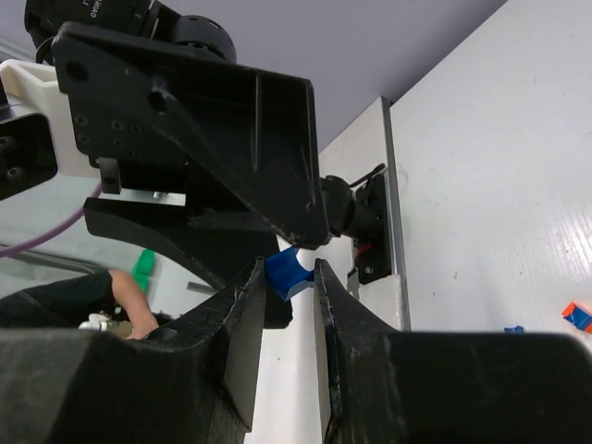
Prompt: Which of the point at <58, 104> or the point at <202, 327> is the shorter distance from the camera?
Response: the point at <202, 327>

Prompt: depth check: the point at <442, 159> vs the point at <174, 419>, which is farther
Response: the point at <442, 159>

Prompt: The point at <137, 261> and the point at <189, 230>: which is further from the camera?
Response: the point at <137, 261>

Prompt: camera to the point at <138, 254> distance pls
In m, please.
Response: 2.228 m

